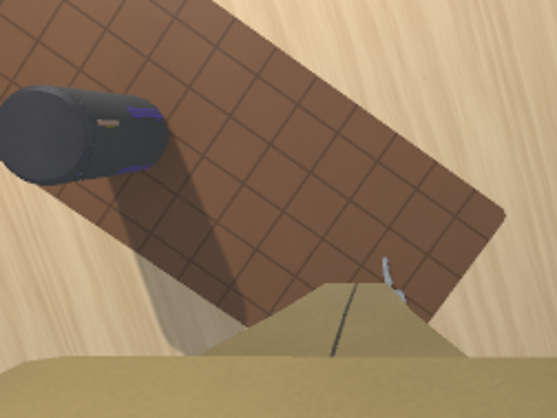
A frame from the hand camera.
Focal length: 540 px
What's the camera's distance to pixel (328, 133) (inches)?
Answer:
about 18.7 inches
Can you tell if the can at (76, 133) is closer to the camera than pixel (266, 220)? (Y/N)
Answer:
Y
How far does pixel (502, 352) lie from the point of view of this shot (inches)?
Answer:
about 18.4 inches
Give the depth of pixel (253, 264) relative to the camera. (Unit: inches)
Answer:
about 19.9 inches
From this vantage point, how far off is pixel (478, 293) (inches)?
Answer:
about 18.3 inches
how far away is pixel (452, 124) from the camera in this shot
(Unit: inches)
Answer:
about 17.7 inches
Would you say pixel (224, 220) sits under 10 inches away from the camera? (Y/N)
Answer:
N
